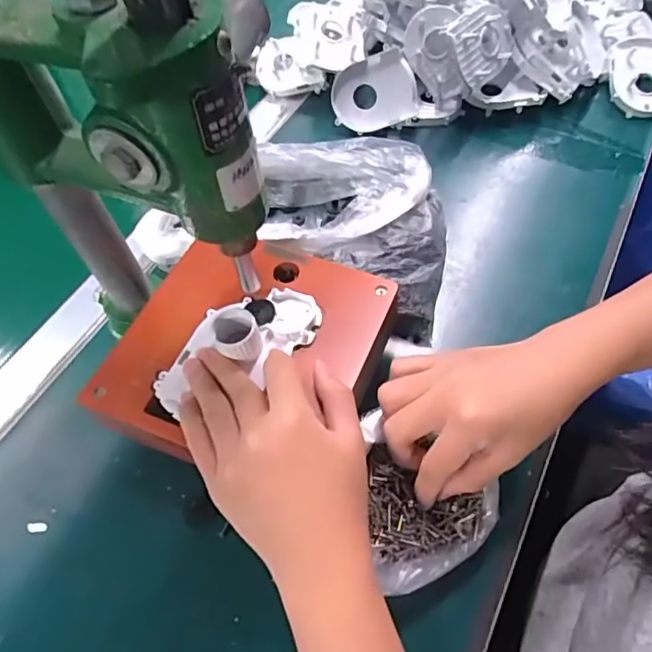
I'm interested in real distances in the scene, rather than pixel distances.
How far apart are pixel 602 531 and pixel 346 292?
0.290 metres

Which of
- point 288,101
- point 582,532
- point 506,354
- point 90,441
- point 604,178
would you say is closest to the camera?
point 506,354

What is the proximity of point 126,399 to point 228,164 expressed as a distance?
0.171 meters

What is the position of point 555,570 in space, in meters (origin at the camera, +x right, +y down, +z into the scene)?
(0.189, 0.200, 0.444)

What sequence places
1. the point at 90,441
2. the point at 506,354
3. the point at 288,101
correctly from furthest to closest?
the point at 288,101
the point at 90,441
the point at 506,354

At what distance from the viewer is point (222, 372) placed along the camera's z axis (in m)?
0.336

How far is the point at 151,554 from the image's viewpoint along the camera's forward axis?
0.364 metres

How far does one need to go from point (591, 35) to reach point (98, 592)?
25.69 inches

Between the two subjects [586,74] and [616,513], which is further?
[586,74]

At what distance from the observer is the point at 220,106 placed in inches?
8.57

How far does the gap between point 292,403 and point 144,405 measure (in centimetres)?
10.2

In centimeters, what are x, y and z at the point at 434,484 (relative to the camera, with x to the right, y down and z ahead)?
(6.2, 8.9, 31.2)

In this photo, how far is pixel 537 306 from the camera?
43.9 cm

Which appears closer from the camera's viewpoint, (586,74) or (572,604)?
(572,604)

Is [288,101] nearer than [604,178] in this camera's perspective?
No

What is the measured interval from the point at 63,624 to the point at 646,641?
32.4 cm

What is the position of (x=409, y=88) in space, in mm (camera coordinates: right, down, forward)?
(85, -237, 542)

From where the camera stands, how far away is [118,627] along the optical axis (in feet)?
1.130

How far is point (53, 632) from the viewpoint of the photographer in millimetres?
346

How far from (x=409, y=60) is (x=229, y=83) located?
377 millimetres

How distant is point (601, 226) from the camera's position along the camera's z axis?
1.562 feet

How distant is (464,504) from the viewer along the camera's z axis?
1.113 feet

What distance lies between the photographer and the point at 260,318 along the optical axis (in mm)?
363
